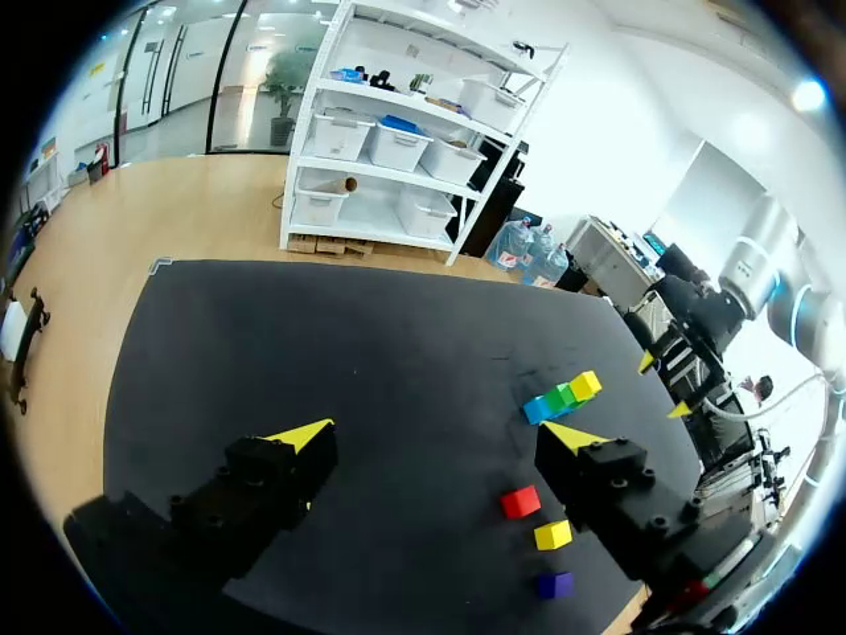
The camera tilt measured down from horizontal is 42 degrees.
